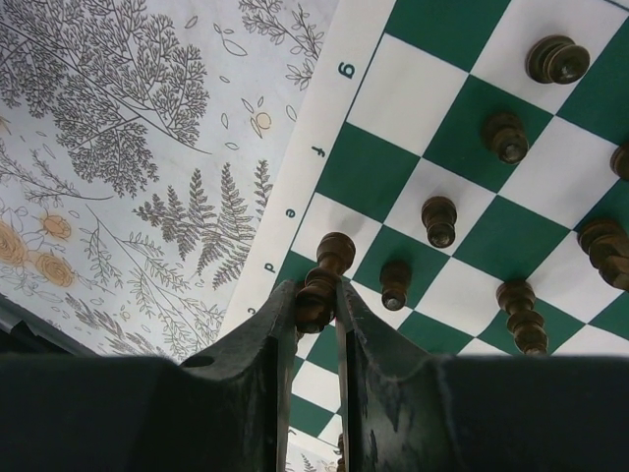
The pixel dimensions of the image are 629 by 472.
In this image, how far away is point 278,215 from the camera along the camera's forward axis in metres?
0.199

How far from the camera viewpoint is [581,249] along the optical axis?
0.562 feet

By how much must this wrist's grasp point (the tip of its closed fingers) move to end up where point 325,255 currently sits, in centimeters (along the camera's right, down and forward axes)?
(0.5, -1.3, 2.1)

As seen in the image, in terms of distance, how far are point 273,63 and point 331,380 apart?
191 mm

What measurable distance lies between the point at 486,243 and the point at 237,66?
138 millimetres

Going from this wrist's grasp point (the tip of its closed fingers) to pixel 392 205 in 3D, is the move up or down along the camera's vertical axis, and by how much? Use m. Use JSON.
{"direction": "up", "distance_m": 0.036}

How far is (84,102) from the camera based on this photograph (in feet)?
0.634

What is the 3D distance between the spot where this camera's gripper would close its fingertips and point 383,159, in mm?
67

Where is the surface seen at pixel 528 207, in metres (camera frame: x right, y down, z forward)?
(0.092, -0.014, 0.168)

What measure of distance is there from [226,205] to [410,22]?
12.1 cm

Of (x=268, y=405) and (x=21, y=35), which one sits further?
(x=21, y=35)

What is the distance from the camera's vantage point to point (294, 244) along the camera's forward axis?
0.673 feet

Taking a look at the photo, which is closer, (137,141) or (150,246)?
(137,141)

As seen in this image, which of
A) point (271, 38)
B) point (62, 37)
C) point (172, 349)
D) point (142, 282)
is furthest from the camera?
point (172, 349)

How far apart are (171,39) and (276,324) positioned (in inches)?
5.51

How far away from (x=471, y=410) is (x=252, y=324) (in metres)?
0.074

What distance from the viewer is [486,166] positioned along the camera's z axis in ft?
0.535

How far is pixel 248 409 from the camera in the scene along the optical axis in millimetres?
63

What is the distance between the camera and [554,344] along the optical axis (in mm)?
198

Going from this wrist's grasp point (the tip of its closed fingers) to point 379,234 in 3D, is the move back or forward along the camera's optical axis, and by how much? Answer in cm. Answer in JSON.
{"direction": "forward", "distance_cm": 4.2}

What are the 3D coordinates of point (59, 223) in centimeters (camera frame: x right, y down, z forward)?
(-16.3, -1.0, 23.9)

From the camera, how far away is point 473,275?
19.0 centimetres

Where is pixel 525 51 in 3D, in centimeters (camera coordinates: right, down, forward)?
(7.6, -6.9, 14.0)

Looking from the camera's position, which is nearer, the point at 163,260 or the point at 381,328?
the point at 381,328

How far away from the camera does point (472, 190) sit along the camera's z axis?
6.67 inches

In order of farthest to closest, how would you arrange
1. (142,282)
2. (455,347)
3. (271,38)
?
(142,282) > (455,347) > (271,38)

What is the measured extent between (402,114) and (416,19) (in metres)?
0.035
